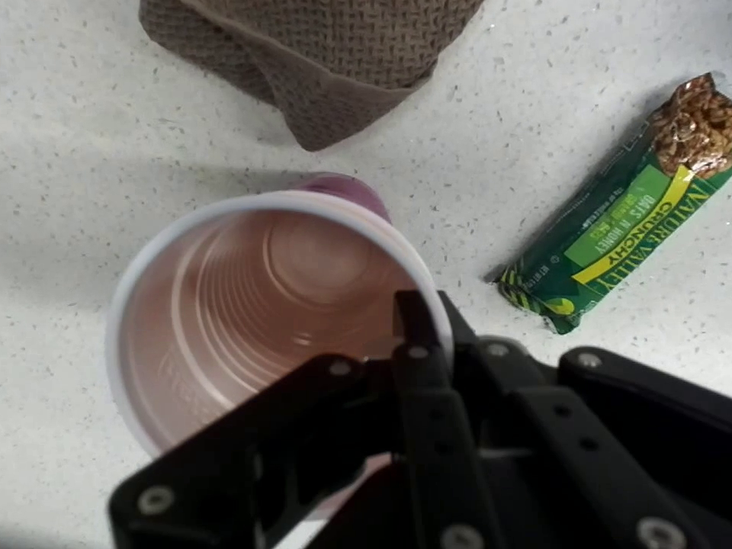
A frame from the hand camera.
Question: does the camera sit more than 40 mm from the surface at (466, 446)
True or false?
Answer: True.

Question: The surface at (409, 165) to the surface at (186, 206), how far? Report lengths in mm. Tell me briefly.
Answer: About 120 mm apart.

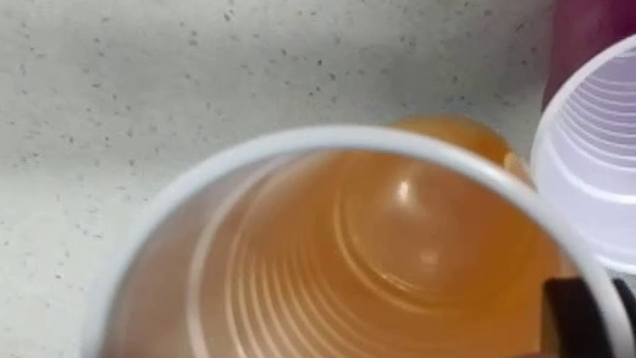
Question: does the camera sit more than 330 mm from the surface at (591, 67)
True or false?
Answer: False.

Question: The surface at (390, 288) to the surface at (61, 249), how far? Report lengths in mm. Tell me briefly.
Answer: About 282 mm apart.

